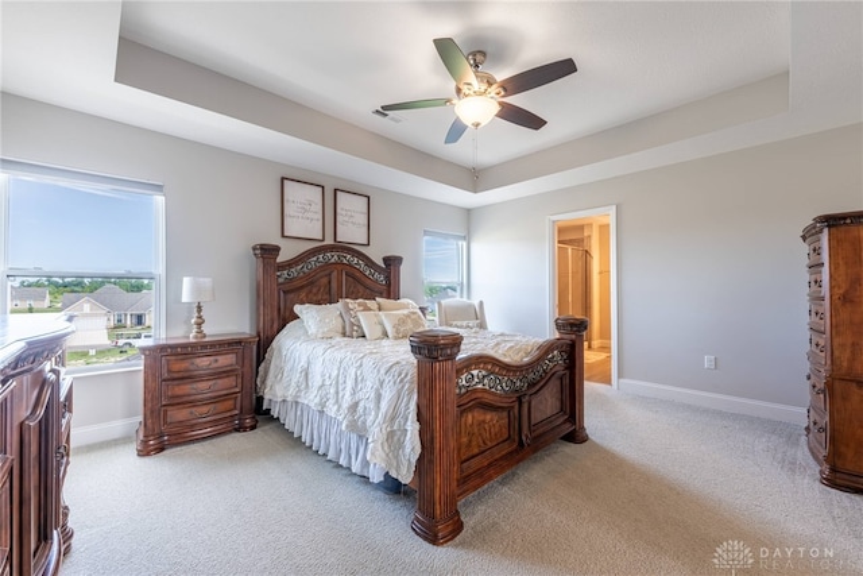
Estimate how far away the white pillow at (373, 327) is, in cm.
327.5
